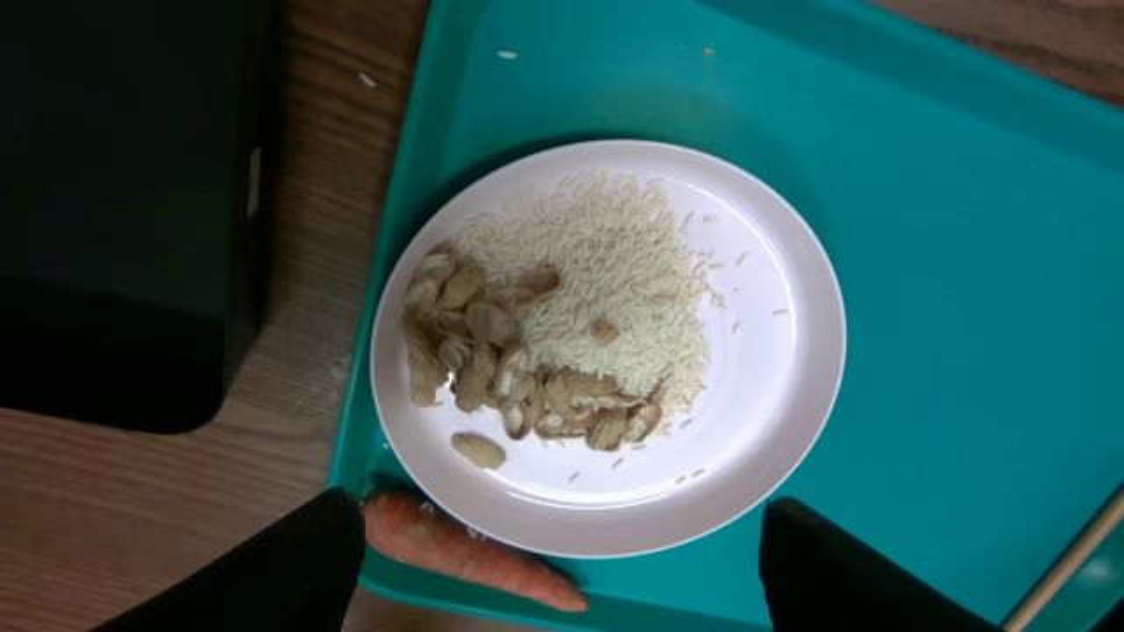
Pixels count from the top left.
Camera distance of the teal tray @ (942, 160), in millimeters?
217 mm
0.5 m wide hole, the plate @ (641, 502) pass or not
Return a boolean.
true
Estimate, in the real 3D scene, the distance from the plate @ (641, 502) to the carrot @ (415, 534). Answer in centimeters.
10.6 cm
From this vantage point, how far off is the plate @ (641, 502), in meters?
0.271 m
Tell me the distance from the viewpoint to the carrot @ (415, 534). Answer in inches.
10.2 in
